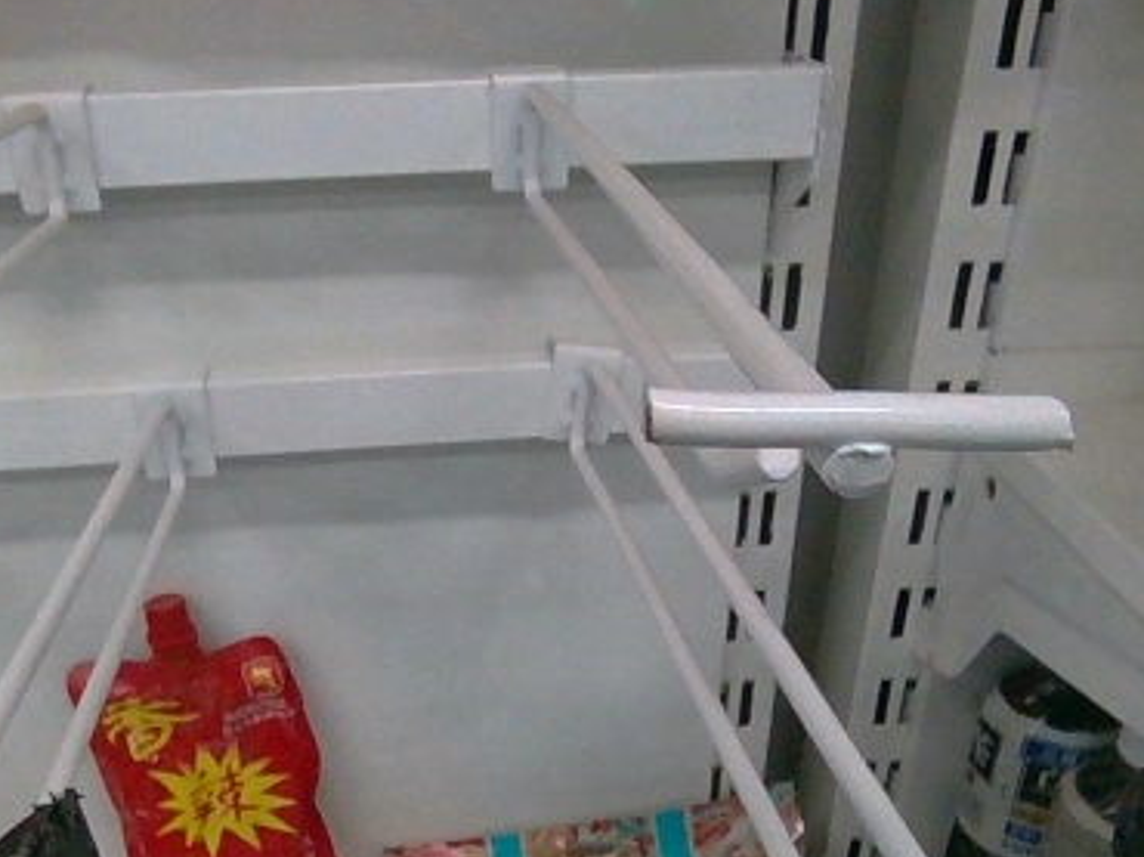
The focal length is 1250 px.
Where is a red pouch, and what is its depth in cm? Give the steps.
Position in the image: (205, 747)
Opposite edges: (116, 806), (318, 745)
Span in pixels = sqrt((318 - 116)^2 + (806 - 745)^2) = 211 px
True span: about 8.9 cm
Distance = focal length * true span / span in pixels = 1250 * 8.9 / 211 = 52.7 cm
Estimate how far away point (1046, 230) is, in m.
0.473
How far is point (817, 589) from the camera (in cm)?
58.7
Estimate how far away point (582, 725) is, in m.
0.564
